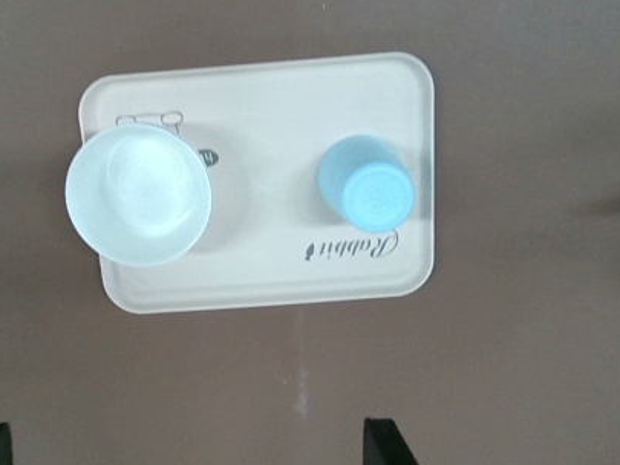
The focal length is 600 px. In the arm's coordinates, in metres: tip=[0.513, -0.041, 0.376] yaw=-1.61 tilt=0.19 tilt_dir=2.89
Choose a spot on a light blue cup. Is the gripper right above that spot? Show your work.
Light blue cup: pixel (365, 181)
Where the gripper would land: (233, 162)
Gap right in the picture: about 0.100 m
Gap up in the picture: about 0.002 m
Picture right, in the arm's axes = (cos(yaw), sin(yaw)) = (cos(-1.61), sin(-1.61)) = (-0.039, -0.999)
Picture up, in the arm's axes = (-sin(yaw), cos(yaw)) = (0.999, -0.039)
Move = gap right * picture right + gap up * picture up = 0.100 * (-0.039, -0.999) + 0.002 * (0.999, -0.039) = (-0.002, -0.100) m
Target = tip + move = (0.513, -0.041) + (-0.002, -0.100) = (0.511, -0.141) m
Distance to move = sqrt((-0.002)^2 + (-0.100)^2) = 0.100 m
Lined up (within 0.02 m)? 0.100 >= 0.02, so no
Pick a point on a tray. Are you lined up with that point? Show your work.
Tray: pixel (265, 120)
Where the gripper would land: (233, 162)
Gap right in the picture: about 0.029 m
Gap up in the picture: about 0.037 m
Picture right, in the arm's axes = (cos(yaw), sin(yaw)) = (cos(-1.61), sin(-1.61)) = (-0.039, -0.999)
Picture up, in the arm's axes = (-sin(yaw), cos(yaw)) = (0.999, -0.039)
Move = gap right * picture right + gap up * picture up = 0.029 * (-0.039, -0.999) + 0.037 * (0.999, -0.039) = (0.036, -0.030) m
Target = tip + move = (0.513, -0.041) + (0.036, -0.030) = (0.549, -0.071) m
Distance to move = sqrt(0.036^2 + (-0.030)^2) = 0.047 m
Lined up (within 0.02 m)? 0.047 >= 0.02, so no
